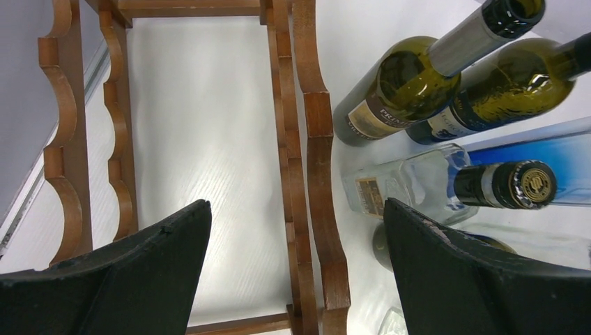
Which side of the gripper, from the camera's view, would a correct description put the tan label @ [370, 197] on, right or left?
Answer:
Right
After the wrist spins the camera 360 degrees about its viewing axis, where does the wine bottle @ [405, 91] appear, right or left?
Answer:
Right
